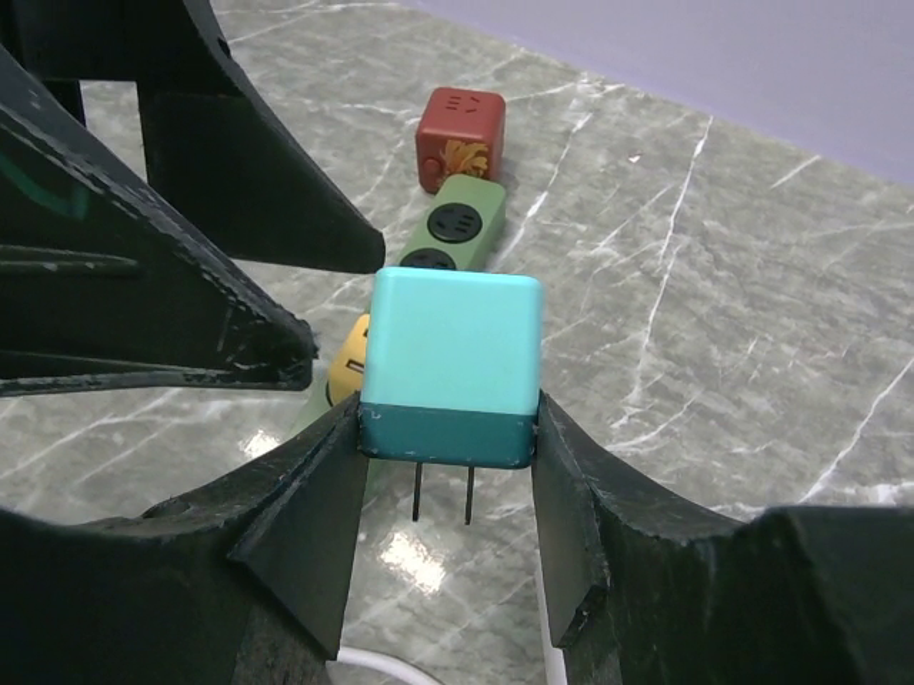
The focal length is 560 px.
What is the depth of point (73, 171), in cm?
9.2
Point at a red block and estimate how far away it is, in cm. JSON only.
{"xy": [461, 127], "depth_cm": 38.8}
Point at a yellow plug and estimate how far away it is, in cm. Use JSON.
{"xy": [347, 367], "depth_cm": 26.0}
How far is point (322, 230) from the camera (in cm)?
18.0
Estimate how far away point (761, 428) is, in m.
0.326
